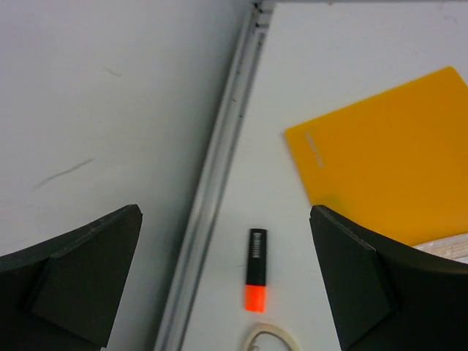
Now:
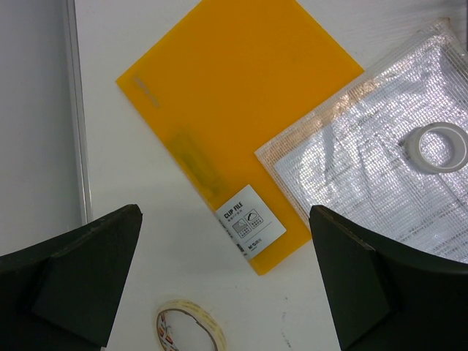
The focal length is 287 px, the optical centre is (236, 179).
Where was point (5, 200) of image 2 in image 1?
[137, 199]
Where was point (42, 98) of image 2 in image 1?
[192, 115]
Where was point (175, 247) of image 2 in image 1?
[288, 310]
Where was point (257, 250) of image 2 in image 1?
out of view
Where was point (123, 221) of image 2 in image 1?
on the gripper
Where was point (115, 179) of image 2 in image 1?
[245, 218]
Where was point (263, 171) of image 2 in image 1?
hidden
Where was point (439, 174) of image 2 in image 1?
out of view
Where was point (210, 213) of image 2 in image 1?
hidden
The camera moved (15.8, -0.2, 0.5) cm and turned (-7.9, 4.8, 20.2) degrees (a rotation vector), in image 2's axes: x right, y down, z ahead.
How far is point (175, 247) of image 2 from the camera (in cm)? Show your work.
Match in image 1: (288, 310)
Lens distortion: small
Without the rotation = (288, 310) rotated by (7.9, -4.8, -20.2) degrees = (295, 244)
Parallax in x = 295 - 175 = 120 px
Pixels from centre = 295 - 236 = 59 px
Depth = (focal length × move right - pixels from centre × move ahead) / parallax = (287 × 15.8 - 59 × 0.5) / 120 = (4534.6 - 29.5) / 120 = 4505.1 / 120 = 37.5 cm
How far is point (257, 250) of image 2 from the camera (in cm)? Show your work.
Match in image 1: out of view, so can't triangulate
Depth by eye ≈ 33.7 cm
